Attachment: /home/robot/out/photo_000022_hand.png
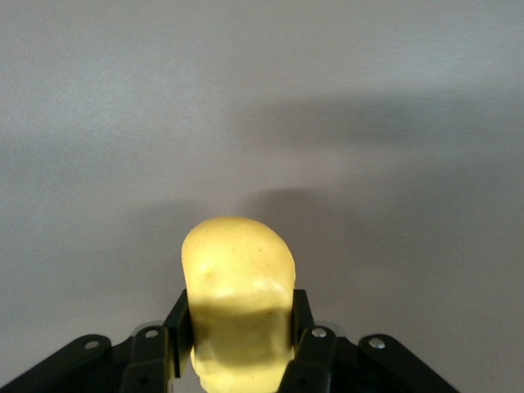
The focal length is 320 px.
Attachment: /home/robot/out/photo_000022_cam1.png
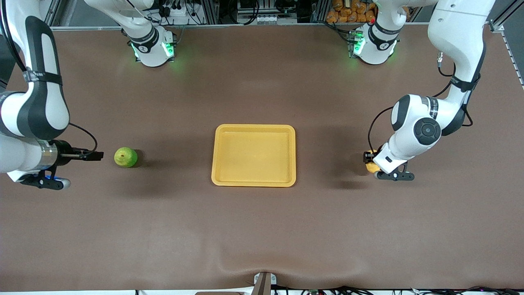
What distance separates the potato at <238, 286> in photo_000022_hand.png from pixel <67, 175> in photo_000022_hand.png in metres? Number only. 0.152
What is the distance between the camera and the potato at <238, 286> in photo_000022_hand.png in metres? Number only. 0.130
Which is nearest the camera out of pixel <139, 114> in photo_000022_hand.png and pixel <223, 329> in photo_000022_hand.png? pixel <223, 329> in photo_000022_hand.png
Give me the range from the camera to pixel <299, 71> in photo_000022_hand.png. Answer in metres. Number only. 0.193
